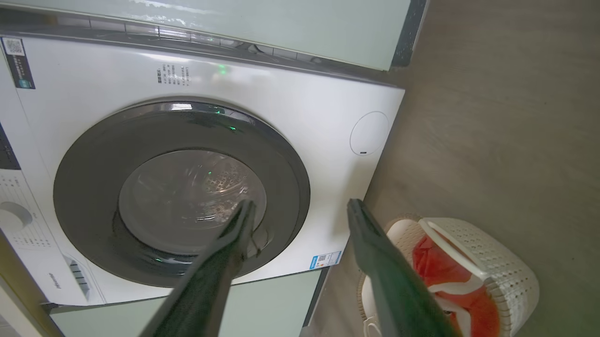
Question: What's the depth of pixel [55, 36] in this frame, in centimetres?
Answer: 32.7 cm.

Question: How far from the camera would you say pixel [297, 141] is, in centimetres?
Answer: 50.2 cm.

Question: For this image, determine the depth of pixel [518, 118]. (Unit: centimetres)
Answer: 37.7 cm.

